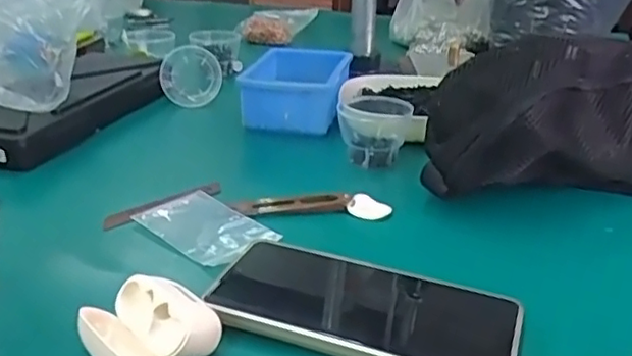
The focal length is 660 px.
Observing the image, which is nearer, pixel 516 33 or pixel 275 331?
pixel 275 331

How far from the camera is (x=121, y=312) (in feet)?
1.132

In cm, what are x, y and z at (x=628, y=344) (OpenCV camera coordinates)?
(19.8, 10.5, 41.6)

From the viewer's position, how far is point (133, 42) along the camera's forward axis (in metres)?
0.813

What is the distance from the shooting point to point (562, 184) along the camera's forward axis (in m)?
0.526

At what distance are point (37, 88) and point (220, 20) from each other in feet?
2.531

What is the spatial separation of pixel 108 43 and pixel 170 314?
719mm

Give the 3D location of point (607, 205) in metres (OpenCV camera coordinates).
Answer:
(0.224, 0.021, 0.507)

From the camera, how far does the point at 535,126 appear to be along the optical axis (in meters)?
0.463

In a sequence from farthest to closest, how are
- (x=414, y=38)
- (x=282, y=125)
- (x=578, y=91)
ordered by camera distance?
(x=414, y=38) > (x=282, y=125) > (x=578, y=91)

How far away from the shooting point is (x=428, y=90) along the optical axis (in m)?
0.721

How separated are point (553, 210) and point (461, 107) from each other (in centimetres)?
10.3

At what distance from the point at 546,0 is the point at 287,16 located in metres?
0.423

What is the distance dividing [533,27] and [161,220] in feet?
1.898

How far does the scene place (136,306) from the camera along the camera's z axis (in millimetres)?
342

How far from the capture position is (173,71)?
0.744 m

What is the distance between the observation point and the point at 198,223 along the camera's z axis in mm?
462

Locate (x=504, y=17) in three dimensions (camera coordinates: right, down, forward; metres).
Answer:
(0.242, -0.206, 0.846)

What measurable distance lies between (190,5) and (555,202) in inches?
39.40

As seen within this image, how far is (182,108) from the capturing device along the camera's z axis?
27.71 inches

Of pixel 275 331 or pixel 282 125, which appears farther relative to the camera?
pixel 282 125

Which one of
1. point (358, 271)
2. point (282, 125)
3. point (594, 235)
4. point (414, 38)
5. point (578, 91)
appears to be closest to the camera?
point (358, 271)

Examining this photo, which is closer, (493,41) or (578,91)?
(578,91)
